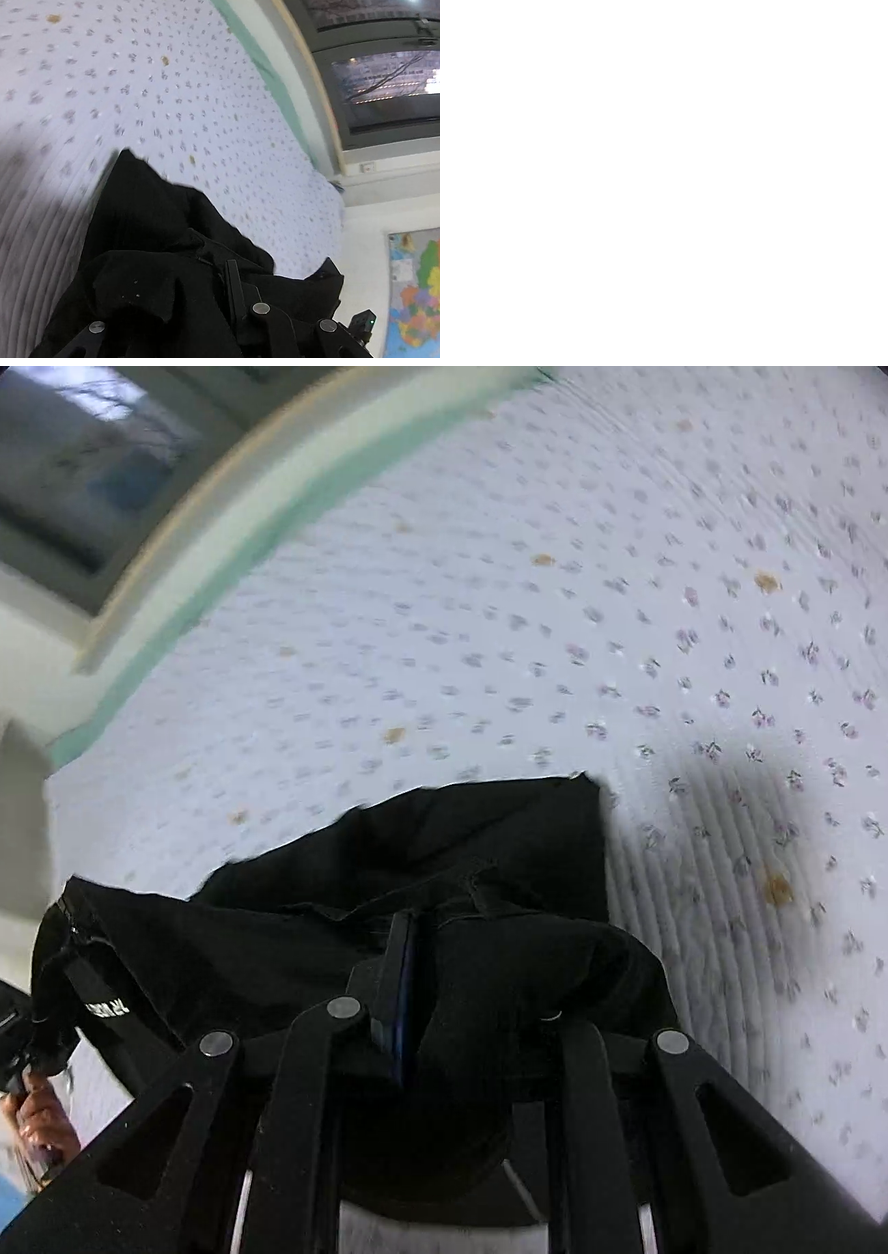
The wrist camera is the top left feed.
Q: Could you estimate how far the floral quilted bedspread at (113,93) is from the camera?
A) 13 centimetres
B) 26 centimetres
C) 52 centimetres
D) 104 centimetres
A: B) 26 centimetres
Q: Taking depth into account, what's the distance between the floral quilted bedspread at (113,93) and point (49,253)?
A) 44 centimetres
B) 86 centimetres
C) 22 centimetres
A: C) 22 centimetres
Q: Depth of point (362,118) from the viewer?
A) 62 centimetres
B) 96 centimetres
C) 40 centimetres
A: B) 96 centimetres
